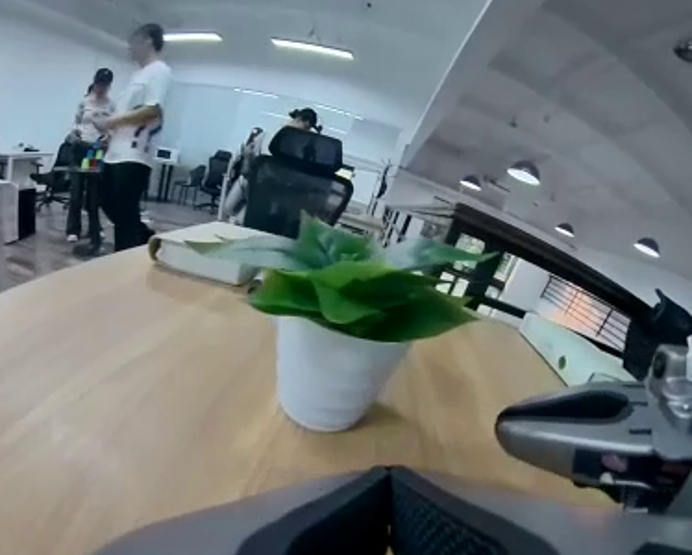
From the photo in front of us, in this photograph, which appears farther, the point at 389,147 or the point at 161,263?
the point at 389,147

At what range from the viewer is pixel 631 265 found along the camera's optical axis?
4239 millimetres

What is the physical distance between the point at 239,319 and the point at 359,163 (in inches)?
208.81

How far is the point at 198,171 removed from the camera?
4921mm

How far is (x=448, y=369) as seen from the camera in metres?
0.356

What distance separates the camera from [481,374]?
0.363 m

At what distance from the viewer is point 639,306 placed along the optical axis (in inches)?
28.14

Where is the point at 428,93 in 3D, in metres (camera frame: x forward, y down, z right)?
(4.482, -3.300, 1.343)

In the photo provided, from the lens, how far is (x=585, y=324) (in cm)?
504.1

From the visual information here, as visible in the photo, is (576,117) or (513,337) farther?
(576,117)

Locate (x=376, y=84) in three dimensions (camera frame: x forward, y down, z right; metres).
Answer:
(4.545, -3.422, 0.450)

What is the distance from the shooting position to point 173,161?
4.807 m

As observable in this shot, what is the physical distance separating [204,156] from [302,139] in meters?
4.656

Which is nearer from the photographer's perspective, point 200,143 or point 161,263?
point 161,263

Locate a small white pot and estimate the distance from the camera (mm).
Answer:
[330,374], 181 mm

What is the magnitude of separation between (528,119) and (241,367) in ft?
18.512

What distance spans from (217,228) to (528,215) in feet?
25.405

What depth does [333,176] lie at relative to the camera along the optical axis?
4.472ft
